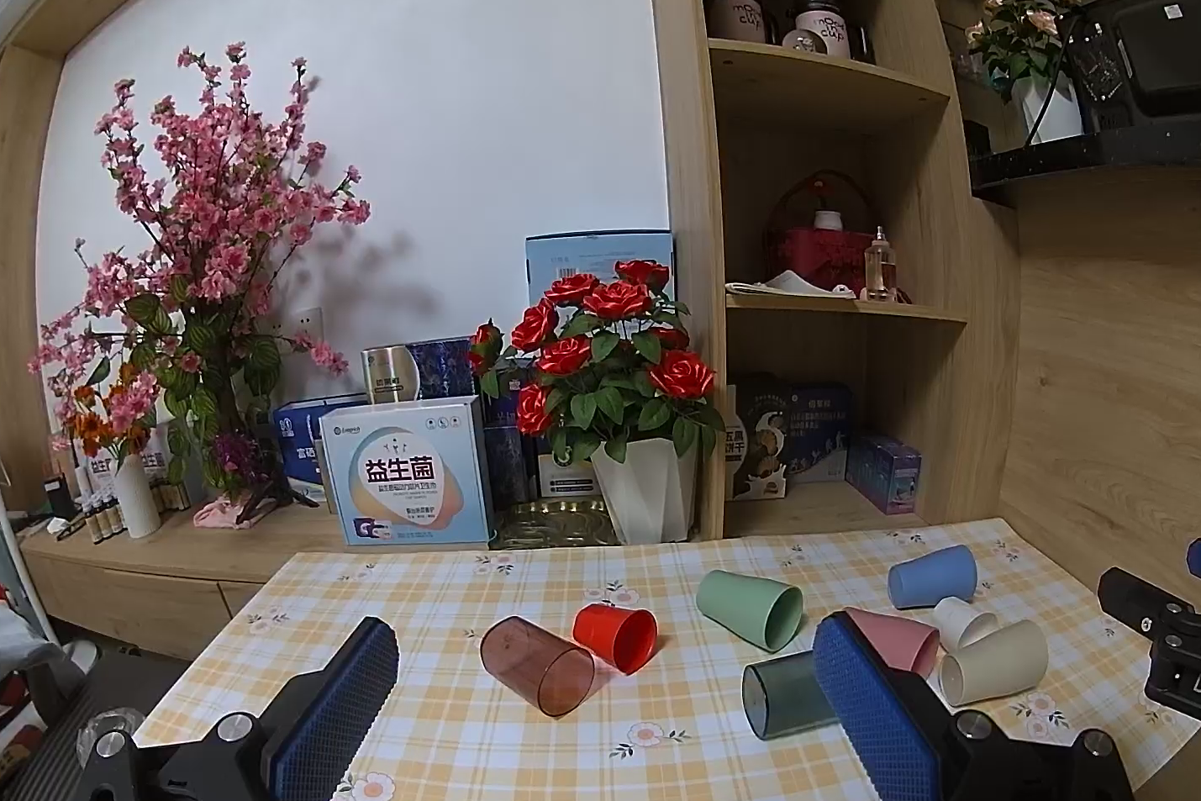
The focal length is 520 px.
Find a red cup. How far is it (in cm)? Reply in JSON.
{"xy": [622, 637], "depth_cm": 49.6}
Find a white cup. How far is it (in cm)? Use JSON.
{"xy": [1005, 664], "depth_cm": 35.0}
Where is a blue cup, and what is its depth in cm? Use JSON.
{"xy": [916, 584], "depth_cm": 52.0}
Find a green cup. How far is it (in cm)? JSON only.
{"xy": [753, 607], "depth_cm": 49.5}
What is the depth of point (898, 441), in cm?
88.9
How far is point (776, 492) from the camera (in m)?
0.951
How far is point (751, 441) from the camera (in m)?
0.921
